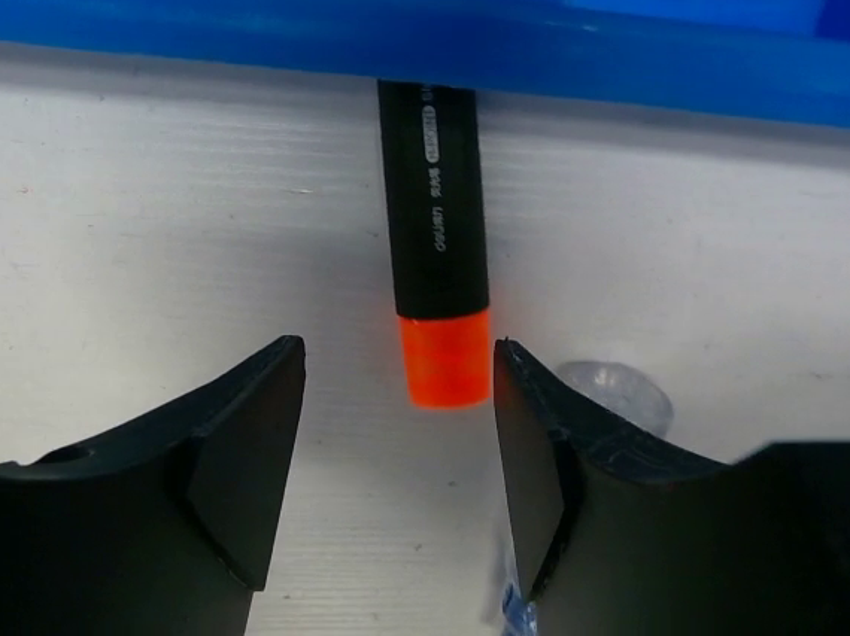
[INFO] forward distance from the fingertips along the approach axis to the orange highlighter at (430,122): 4.3 cm
[INFO] lateral correction for the blue tray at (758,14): right
[INFO] left/right shift for the orange highlighter: right: 0.8 cm
[INFO] the blue tray approach depth from the jaw tips: 6.5 cm
